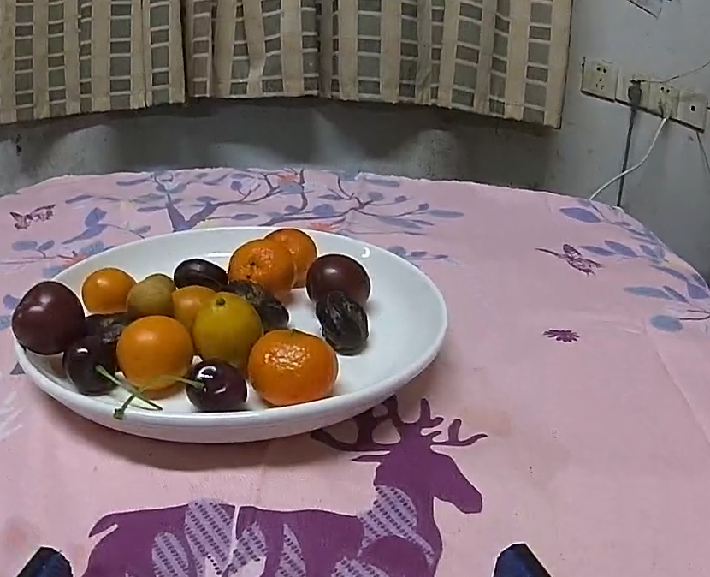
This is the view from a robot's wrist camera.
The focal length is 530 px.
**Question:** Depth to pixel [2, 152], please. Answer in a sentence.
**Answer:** I'd say 115.9 centimeters.

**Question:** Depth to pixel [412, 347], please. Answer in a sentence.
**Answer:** I'd say 29.0 centimeters.

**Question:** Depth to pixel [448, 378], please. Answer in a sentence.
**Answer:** I'd say 30.0 centimeters.

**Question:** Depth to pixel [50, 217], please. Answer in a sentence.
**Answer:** I'd say 53.9 centimeters.

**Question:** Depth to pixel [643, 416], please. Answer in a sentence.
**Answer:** I'd say 27.1 centimeters.

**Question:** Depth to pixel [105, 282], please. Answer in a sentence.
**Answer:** I'd say 31.0 centimeters.

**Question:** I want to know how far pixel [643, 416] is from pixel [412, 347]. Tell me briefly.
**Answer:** Looks like 14.6 centimeters.

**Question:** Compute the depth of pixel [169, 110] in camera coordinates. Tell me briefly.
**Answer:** Around 112.7 centimeters.

